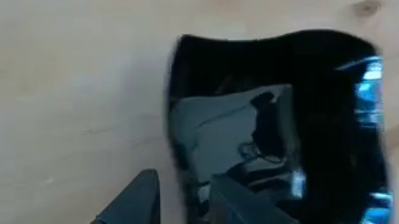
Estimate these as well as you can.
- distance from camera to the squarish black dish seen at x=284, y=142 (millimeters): 170
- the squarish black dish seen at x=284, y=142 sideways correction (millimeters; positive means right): 46
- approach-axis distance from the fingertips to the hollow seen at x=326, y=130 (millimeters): 56
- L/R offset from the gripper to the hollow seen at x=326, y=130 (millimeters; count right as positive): 62
